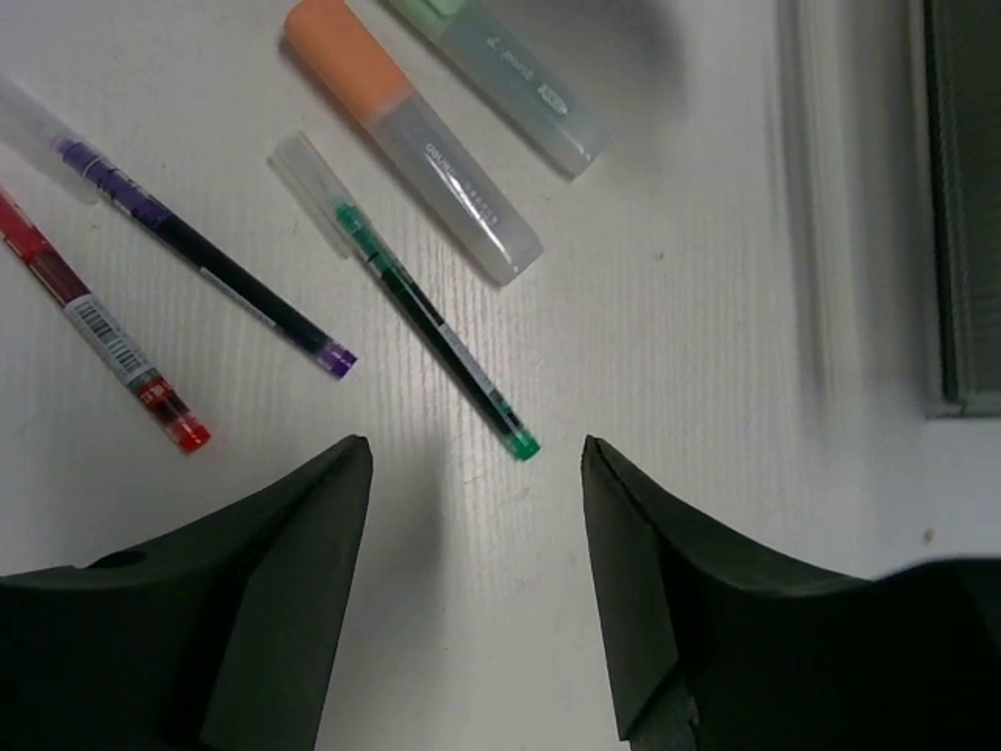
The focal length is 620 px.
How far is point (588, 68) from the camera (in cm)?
25.1
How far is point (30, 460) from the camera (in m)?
0.189
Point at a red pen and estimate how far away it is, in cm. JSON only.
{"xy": [85, 312], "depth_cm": 18.8}
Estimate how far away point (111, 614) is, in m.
0.051
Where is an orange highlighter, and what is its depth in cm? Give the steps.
Pixel: (324, 32)
Opposite edges: (388, 156), (436, 116)
Size in the image = sqrt((436 - 388)^2 + (156 - 116)^2) = 62 px
Real size: about 2.2 cm
Distance = focal length * real size / size in the image = 620 * 2.2 / 62 = 22.0 cm
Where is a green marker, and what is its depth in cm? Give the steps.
Pixel: (297, 163)
Opposite edges: (281, 142), (527, 458)
Size in the image = sqrt((527 - 281)^2 + (458 - 142)^2) = 400 px
Real size: about 14.3 cm
Distance = focal length * real size / size in the image = 620 * 14.3 / 400 = 22.2 cm
